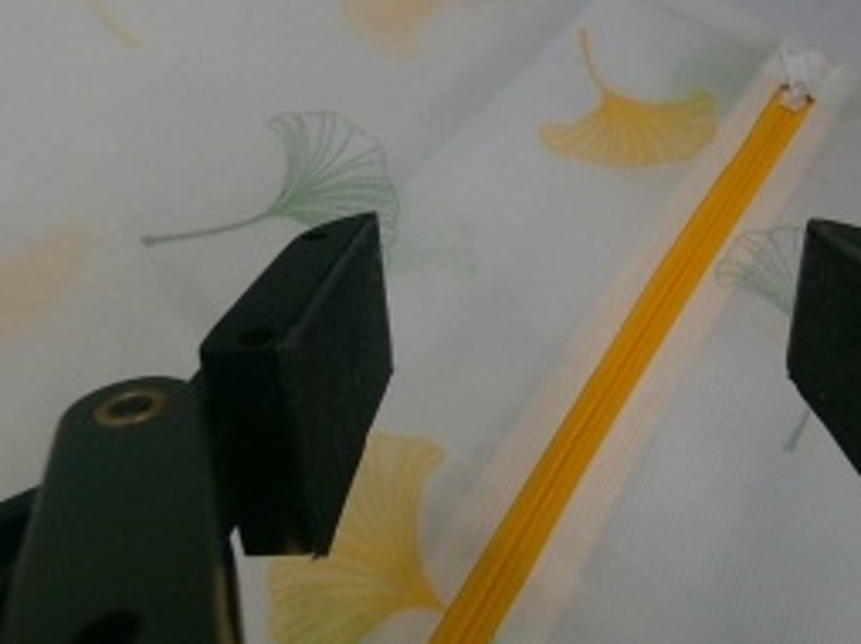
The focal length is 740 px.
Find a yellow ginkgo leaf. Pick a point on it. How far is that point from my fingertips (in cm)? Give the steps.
Where the fingertips would meet: at (575, 256), depth ≈ 10.8 cm
Yellow ginkgo leaf: at (340, 591), depth ≈ 14.5 cm
Ahead = object depth - fingertip depth = 14.5 - 10.8 = 3.7 cm
Right of the fingertips ≈ -4.5 cm
Down from the fingertips ≈ 6.5 cm
Distance = √(ahead² + right² + down²) = √(3.7² + (-4.5)² + 6.5²) = 8.7 cm
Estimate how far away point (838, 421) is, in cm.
9.8
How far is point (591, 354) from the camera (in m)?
0.181
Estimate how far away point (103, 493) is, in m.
0.062
